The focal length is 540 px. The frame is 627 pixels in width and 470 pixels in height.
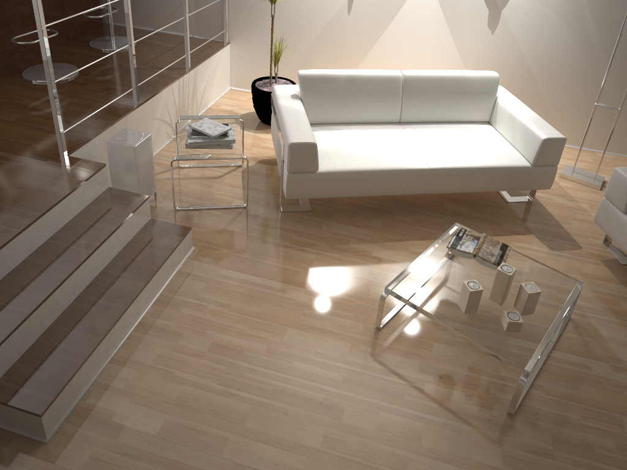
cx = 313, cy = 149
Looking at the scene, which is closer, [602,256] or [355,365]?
[355,365]

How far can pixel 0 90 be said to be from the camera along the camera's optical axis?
3.68m

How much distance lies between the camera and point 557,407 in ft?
7.57

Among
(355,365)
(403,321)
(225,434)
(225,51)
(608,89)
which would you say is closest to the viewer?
(225,434)

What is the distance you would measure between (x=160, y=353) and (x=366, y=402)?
938 millimetres

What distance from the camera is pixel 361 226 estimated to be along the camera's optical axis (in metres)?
3.36

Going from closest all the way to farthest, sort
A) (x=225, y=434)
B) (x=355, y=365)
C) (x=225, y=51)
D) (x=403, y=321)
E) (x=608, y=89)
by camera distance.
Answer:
(x=225, y=434) < (x=355, y=365) < (x=403, y=321) < (x=608, y=89) < (x=225, y=51)

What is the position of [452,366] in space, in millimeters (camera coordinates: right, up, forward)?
(636, -996, 2461)

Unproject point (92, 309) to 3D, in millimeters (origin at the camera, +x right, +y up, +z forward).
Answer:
(-997, -722, 2415)

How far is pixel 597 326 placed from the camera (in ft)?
9.00

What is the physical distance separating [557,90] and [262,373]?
3.33m

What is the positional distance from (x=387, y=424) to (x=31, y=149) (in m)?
2.35

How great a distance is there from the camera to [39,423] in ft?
6.51

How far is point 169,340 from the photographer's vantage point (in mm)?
2479

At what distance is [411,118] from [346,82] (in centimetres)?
55

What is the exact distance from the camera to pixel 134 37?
4893mm

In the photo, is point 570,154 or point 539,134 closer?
point 539,134

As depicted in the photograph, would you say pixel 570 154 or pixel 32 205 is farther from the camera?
pixel 570 154

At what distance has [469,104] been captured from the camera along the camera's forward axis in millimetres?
3836

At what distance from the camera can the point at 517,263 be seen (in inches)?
108

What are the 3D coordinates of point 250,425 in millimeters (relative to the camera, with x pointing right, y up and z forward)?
(-253, -1101, 2140)

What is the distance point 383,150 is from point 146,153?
1462 mm

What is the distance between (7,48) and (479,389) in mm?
3959
